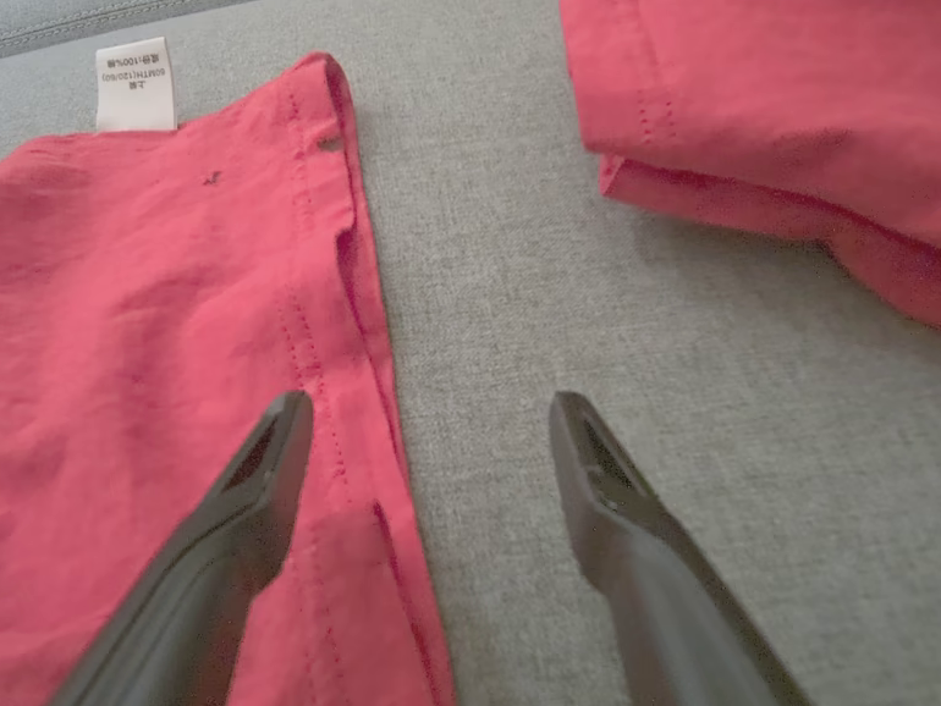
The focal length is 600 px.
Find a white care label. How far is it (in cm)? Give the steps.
Pixel: (135, 86)
Edge pixels: (135, 42), (137, 130)
Apparent size = √((137 − 135)² + (130 − 42)²) = 88 px
Real size ≈ 3.0 cm
Depth = focal length × real size ÷ apparent size = 600 × 3.0 ÷ 88 = 20.5 cm
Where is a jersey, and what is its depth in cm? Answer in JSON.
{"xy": [6, 336], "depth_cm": 14.9}
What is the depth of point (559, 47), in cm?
22.1
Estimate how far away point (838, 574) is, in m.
0.107
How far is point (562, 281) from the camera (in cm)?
15.1
